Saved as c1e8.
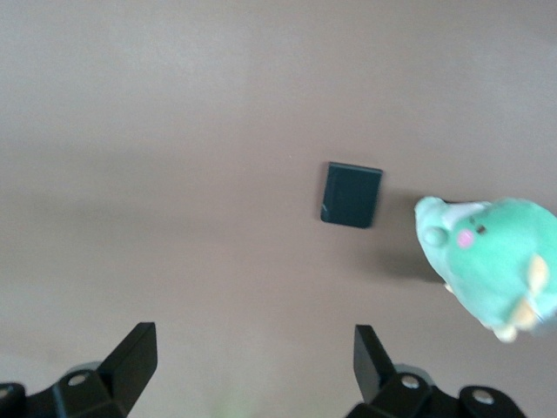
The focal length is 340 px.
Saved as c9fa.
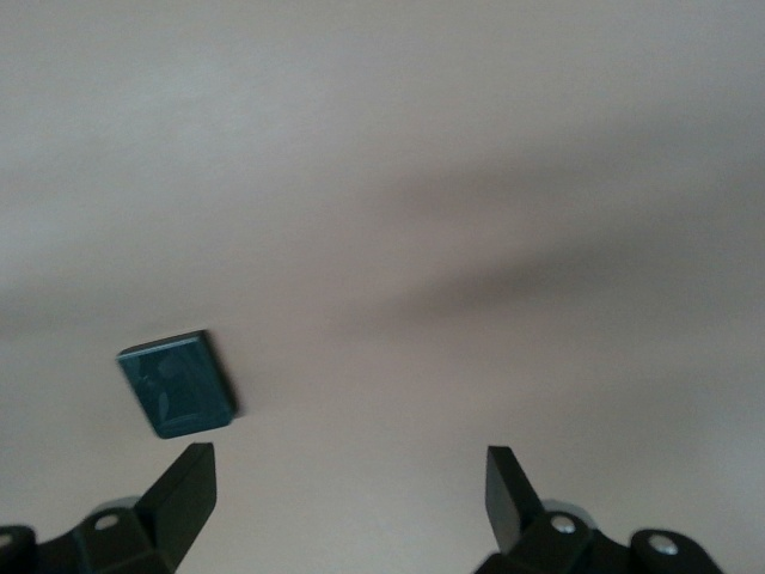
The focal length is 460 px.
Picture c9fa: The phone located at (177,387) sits 380 mm from the camera.
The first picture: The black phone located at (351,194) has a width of 74 mm.
